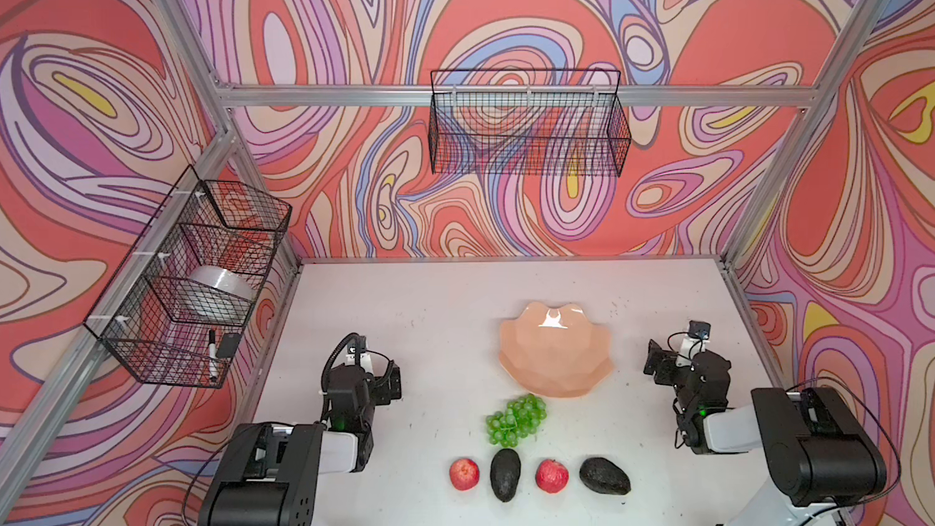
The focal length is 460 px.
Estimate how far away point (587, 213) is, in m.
1.185
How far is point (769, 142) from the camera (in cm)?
103.5
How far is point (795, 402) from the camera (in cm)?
57.0
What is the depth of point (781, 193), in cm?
107.9
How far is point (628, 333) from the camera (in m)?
1.105
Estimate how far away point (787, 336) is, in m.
1.056
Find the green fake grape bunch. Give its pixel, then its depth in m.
(522, 416), 0.891 m
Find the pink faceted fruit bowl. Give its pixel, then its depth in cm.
(558, 352), 104.0 cm
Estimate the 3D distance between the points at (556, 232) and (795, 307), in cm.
58.1
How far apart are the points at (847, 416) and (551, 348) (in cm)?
58.6
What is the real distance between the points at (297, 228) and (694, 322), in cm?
96.6
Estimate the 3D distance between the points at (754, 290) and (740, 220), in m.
0.187
